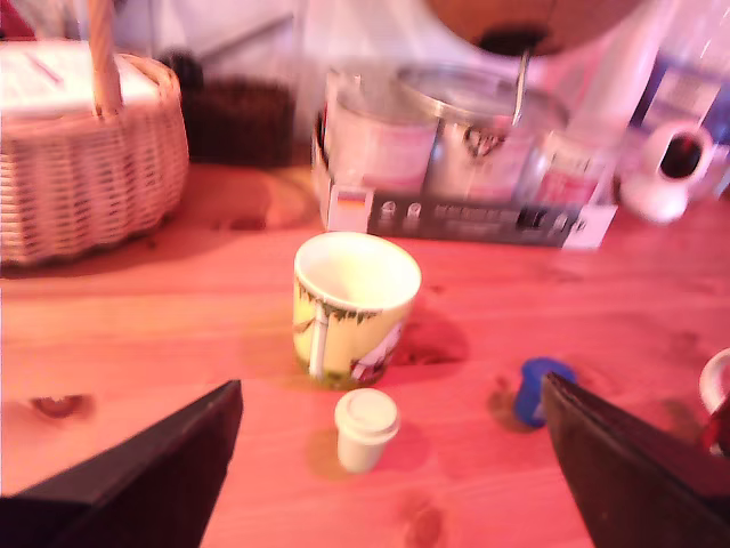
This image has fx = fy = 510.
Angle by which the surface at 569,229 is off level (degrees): 88
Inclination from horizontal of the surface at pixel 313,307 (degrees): 87
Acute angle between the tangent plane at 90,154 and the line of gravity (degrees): 3
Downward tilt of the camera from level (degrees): 35
